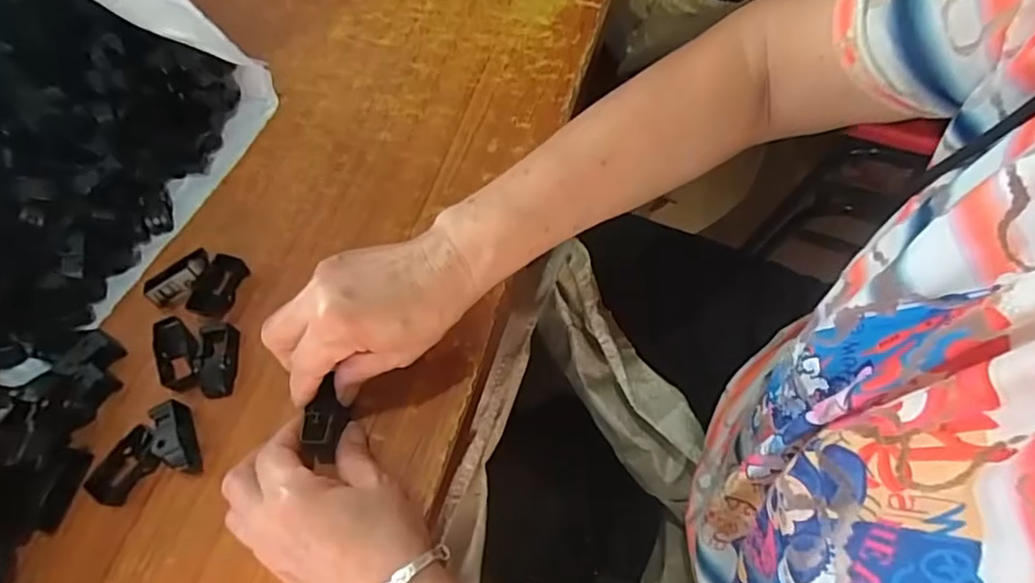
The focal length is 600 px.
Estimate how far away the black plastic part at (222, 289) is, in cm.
44.9
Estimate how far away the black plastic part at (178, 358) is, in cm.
42.5
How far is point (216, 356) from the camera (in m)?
0.419
